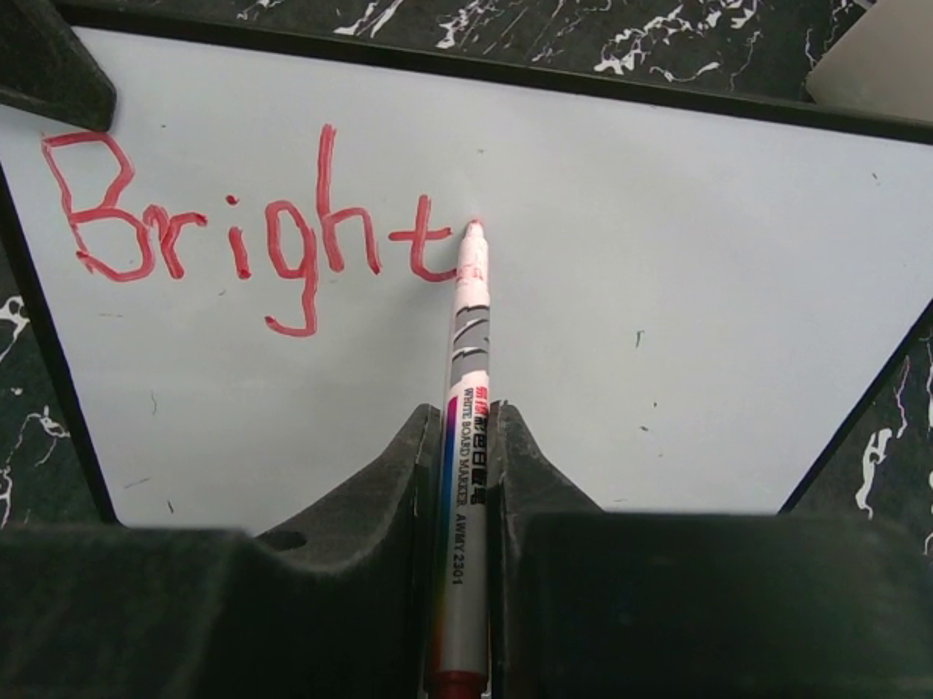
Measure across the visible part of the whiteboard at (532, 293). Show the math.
Actual size: about 28.9 cm
Edge pixels: (33, 269), (924, 313)
Size in the image = sqrt((924 - 33)^2 + (313 - 269)^2) = 892 px
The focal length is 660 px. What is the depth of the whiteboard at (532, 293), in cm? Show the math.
Depth = focal length * actual size / size in the image = 660 * 28.9 / 892 = 21.4 cm
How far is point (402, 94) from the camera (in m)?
0.166
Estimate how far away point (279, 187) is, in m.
0.177
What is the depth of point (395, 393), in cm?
23.1
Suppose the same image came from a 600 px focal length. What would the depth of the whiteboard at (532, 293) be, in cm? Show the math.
Depth = focal length * actual size / size in the image = 600 * 28.9 / 892 = 19.4 cm
